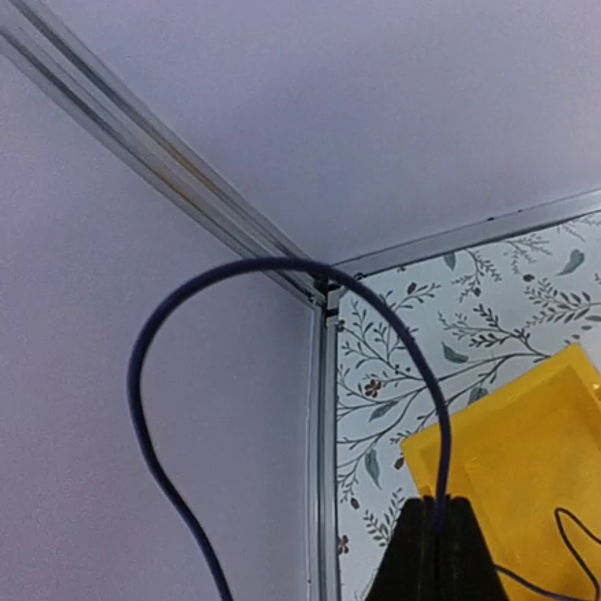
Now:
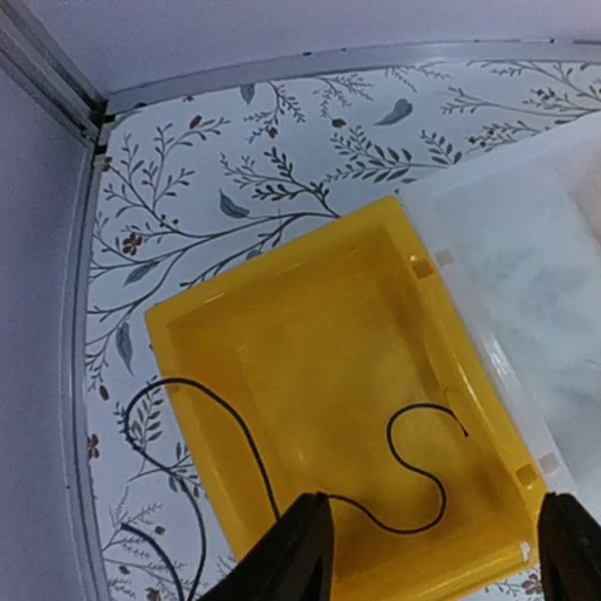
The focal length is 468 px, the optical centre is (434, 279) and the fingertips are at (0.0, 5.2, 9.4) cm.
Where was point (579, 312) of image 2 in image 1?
out of view
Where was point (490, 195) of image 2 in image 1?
out of view
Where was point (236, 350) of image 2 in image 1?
[465, 466]
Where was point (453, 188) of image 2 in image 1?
out of view
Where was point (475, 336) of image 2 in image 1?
out of view
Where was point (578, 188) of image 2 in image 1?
out of view
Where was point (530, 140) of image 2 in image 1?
out of view
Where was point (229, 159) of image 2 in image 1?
[446, 317]
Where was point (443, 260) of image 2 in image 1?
out of view
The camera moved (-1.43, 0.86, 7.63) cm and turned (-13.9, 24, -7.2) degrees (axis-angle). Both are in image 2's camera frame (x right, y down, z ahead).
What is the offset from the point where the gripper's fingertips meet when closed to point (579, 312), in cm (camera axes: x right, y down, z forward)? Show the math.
Same point in image 1: out of view, so can't triangulate
Depth by eye ≈ 26.0 cm
Right of the camera ≈ 8.3 cm
Down from the camera ≈ 1.9 cm
Offset = (right, down, depth) - fingertips = (8.3, 1.9, 26.0) - (0.0, 5.2, 9.4) = (8.3, -3.3, 16.6) cm
Would the fingertips close on that exact spot? no
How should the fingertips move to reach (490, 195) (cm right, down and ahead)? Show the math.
Same point in image 1: out of view, so can't triangulate
Depth by eye ≈ 21.3 cm
Right of the camera = (x - centre x) * depth / focal length = (490 - 434) * 21.3 / 468 = 2.5 cm
Down from the camera = (y - centre y) * depth / focal length = (195 - 279) * 21.3 / 468 = -3.8 cm
Offset = (right, down, depth) - fingertips = (2.5, -3.8, 21.3) - (0.0, 5.2, 9.4) = (2.5, -9.0, 11.9) cm
Would the fingertips close on that exact spot? no
